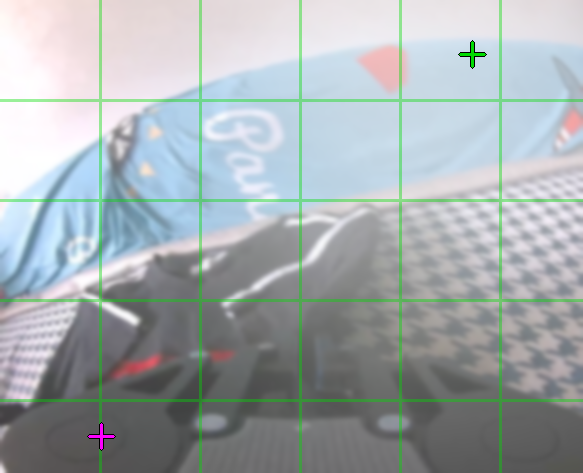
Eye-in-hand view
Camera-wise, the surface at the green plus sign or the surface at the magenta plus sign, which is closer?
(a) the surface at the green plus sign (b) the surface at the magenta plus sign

b

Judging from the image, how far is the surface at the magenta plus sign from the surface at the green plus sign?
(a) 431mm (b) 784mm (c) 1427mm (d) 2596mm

a

